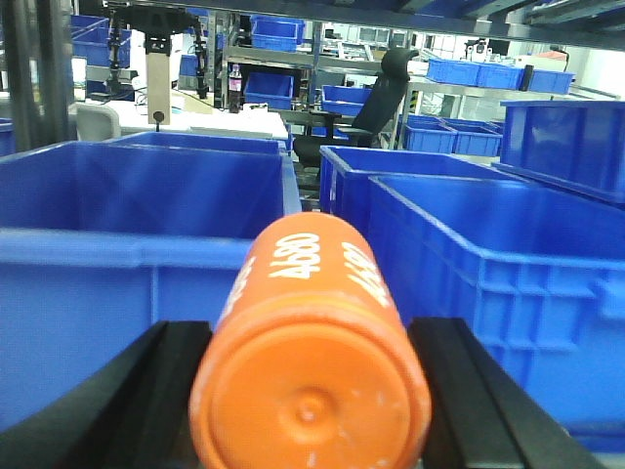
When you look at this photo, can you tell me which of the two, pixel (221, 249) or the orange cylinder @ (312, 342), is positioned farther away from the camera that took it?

pixel (221, 249)

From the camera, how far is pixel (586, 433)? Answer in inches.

17.0 inches

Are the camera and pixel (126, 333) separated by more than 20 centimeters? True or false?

true

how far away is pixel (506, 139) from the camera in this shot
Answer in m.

1.015 meters

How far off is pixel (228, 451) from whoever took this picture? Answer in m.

0.086 meters

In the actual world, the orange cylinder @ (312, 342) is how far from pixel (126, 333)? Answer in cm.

30.0 centimeters

